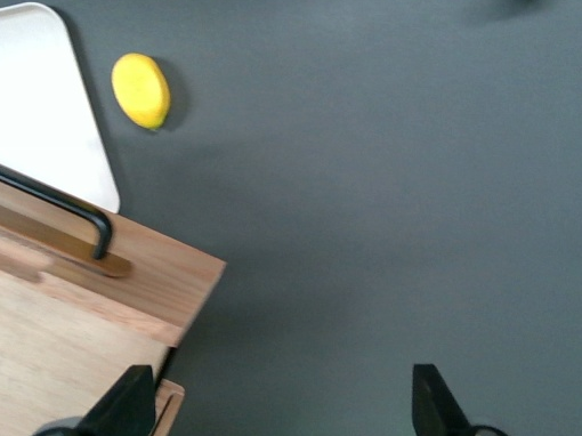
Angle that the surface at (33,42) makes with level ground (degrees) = 0 deg
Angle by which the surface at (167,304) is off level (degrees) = 85 deg
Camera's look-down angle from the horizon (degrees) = 75 deg
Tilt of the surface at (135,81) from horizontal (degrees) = 4 deg
